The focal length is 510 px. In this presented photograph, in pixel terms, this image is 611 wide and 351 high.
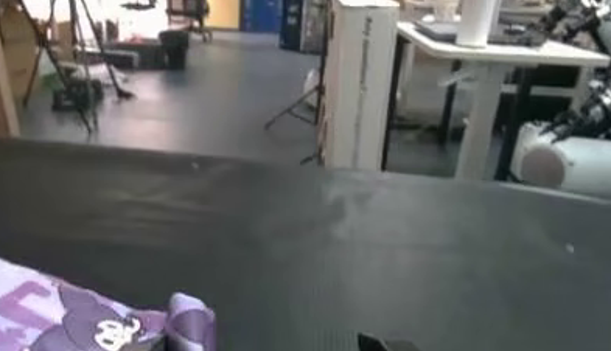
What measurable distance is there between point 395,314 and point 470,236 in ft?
0.377

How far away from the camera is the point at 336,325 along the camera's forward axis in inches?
10.33

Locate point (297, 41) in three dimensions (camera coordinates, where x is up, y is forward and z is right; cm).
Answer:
(162.2, 644.1, -11.7)

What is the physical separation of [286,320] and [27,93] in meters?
3.962

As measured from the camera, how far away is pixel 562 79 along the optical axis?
3421 mm

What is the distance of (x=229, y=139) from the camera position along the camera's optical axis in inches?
123.47

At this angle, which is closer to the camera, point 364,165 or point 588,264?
point 588,264

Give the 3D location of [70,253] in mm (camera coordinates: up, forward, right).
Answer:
(-48, 298, -145)

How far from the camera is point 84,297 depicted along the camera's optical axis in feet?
0.773

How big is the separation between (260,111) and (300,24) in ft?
9.891

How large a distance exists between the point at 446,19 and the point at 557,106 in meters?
2.198

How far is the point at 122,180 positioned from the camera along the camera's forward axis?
0.405m

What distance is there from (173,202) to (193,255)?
79mm

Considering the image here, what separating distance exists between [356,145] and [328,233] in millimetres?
830

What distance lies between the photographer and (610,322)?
0.944 ft

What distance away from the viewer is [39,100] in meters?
3.673

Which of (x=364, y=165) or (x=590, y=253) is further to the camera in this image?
(x=364, y=165)

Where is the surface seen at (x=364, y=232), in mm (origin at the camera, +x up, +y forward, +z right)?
(-39, 358, 40)

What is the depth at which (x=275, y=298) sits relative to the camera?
0.277m

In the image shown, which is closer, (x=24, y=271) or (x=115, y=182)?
(x=24, y=271)

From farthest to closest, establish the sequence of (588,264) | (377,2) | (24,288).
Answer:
(377,2) > (588,264) > (24,288)

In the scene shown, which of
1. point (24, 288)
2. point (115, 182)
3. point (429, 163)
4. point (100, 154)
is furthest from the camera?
point (429, 163)

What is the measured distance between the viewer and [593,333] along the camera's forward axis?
0.277 meters
